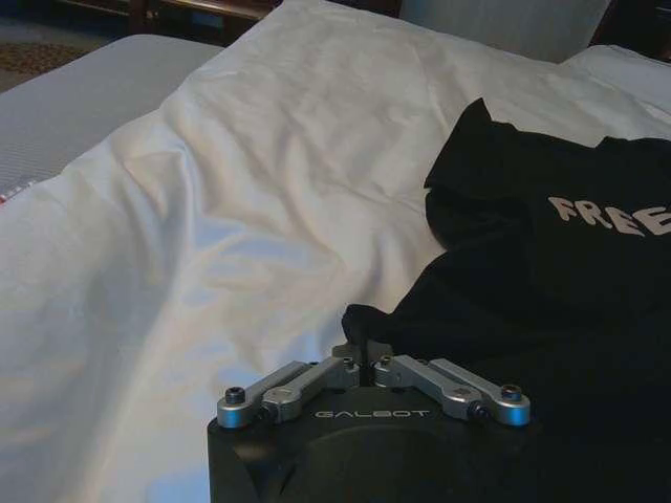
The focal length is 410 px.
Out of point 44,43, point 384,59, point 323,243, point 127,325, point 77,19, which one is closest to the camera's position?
point 127,325

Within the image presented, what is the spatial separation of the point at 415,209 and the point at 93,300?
0.28 meters

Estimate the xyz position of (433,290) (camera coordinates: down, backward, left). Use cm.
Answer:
(2.2, -27.2, -6.3)

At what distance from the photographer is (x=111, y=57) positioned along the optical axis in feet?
3.70

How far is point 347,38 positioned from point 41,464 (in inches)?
40.42

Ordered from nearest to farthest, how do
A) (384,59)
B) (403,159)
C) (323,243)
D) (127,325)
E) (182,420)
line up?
(182,420) → (127,325) → (323,243) → (403,159) → (384,59)

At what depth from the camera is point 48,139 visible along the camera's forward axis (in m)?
0.73

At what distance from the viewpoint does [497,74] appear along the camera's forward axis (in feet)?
3.20

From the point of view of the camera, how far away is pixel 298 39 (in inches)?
36.58

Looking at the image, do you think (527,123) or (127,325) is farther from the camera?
(527,123)

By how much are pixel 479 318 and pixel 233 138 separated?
32.4 cm

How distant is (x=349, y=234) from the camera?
35.0cm

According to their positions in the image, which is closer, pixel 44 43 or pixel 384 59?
pixel 384 59

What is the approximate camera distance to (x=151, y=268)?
0.30 meters

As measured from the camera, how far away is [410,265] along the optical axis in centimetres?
32.2

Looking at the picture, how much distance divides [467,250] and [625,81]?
4.395ft

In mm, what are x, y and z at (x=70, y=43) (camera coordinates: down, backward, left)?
(-1297, -2471, 1610)

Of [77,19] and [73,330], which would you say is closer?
[73,330]

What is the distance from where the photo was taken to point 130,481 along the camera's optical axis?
19.8 centimetres

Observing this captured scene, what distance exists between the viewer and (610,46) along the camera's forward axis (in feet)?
4.88

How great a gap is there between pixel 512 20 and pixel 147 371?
3.63 meters

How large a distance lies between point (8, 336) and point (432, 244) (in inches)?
11.48

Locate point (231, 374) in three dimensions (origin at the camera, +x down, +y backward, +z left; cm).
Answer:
(6.8, -23.8, 6.1)
